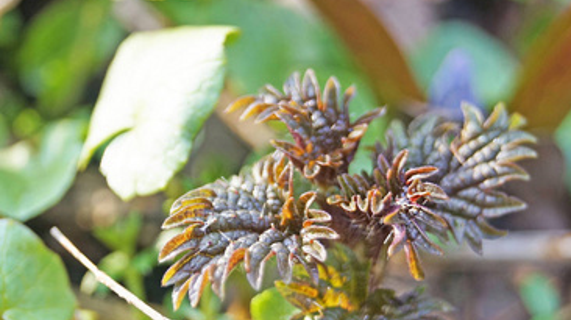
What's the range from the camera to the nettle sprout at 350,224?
15.5cm

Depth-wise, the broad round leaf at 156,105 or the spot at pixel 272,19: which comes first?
the broad round leaf at 156,105

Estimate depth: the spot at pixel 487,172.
15.8cm

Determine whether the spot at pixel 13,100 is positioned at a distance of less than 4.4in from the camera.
no

